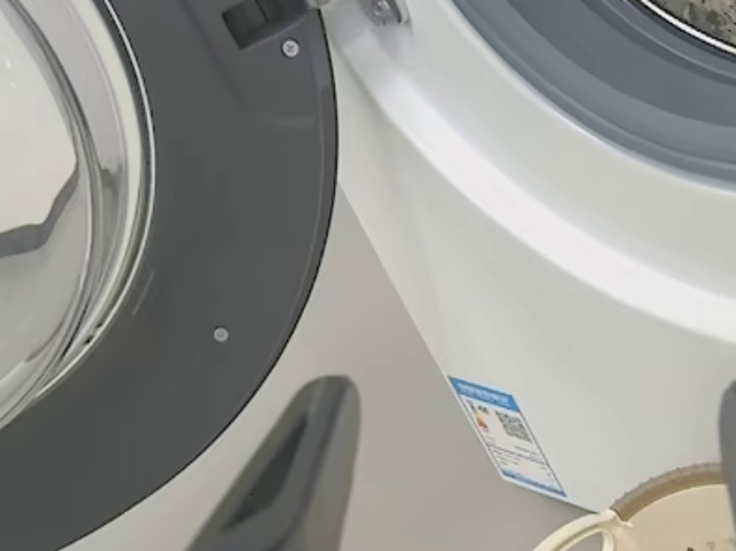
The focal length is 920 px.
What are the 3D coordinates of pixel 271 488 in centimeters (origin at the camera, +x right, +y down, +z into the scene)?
(-1.0, 2.1, 9.3)

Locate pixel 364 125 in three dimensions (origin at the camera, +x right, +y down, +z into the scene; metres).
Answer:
(-0.002, -0.082, 0.517)

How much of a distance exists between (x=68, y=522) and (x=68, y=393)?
7.6 cm

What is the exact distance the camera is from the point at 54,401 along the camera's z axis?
0.470 m

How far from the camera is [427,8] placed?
17.77 inches

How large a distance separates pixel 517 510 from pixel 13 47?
1.564ft

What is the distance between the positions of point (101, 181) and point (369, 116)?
0.145 meters

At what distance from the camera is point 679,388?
0.459 m

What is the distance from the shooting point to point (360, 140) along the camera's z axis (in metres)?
0.529

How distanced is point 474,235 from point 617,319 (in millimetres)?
94

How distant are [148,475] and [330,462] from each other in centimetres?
43.2

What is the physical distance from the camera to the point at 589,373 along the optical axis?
51.0 cm

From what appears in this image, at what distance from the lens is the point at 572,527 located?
454mm

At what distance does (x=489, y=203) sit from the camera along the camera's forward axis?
19.10 inches

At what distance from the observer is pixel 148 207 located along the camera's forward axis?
1.476ft

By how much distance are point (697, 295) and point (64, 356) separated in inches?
11.96

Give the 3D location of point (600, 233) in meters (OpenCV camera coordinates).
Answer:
(0.116, -0.022, 0.456)

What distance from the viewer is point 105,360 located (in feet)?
1.544
